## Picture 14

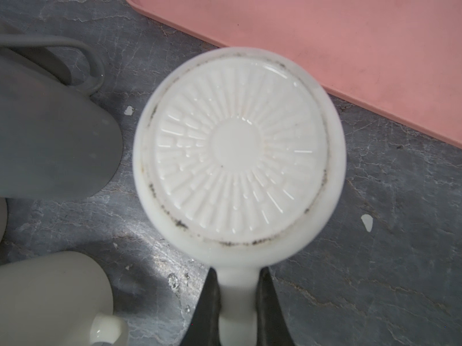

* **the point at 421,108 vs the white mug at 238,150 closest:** white mug at 238,150
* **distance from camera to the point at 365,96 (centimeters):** 16.1
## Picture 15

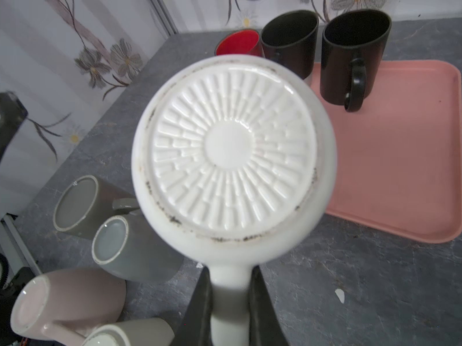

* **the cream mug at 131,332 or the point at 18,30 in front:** cream mug at 131,332
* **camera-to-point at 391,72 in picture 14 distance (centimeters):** 16.2
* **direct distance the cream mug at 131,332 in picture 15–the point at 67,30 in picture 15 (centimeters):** 66.9
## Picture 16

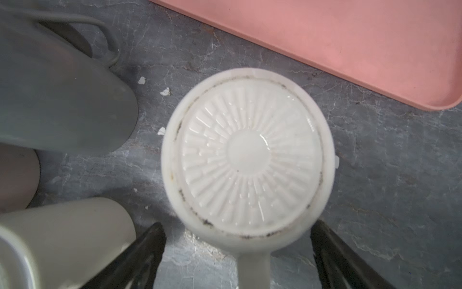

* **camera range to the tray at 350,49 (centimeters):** 18.2
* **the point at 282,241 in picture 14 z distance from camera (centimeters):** 7.0
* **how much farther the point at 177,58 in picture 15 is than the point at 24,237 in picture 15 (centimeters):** 14.7
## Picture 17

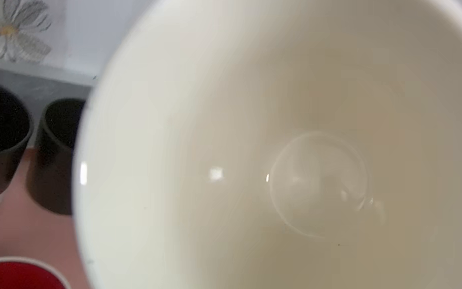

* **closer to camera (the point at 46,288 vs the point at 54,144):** point at 46,288
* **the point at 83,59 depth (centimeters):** 61.4
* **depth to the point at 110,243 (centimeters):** 6.9
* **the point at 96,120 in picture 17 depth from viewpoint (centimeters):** 6.8
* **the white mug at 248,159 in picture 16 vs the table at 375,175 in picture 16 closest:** white mug
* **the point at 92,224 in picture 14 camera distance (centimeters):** 16.8
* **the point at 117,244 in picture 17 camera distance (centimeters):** 7.0
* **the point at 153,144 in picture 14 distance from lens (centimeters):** 7.8
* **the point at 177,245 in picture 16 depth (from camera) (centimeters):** 15.3
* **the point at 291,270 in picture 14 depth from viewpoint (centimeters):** 15.0
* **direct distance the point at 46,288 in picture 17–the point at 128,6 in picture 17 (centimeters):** 41.1
